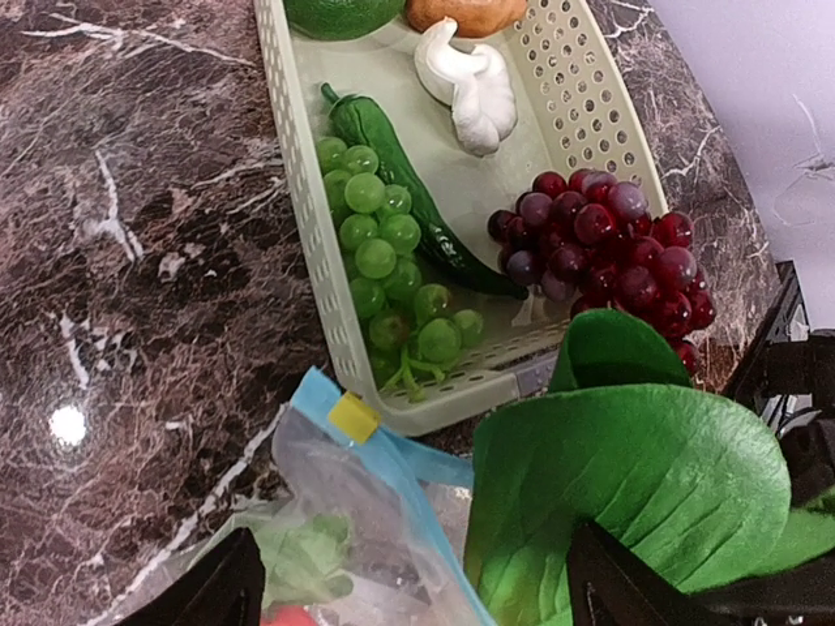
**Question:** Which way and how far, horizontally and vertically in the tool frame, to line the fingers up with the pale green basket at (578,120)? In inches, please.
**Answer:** 4.5 inches right, 3.9 inches up

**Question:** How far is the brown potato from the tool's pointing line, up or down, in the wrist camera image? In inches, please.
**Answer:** 6.5 inches up

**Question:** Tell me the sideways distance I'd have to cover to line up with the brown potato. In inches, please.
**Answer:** 1.8 inches right

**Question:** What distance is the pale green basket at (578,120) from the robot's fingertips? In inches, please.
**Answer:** 11.2 inches

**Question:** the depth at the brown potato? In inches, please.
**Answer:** 9.9 inches

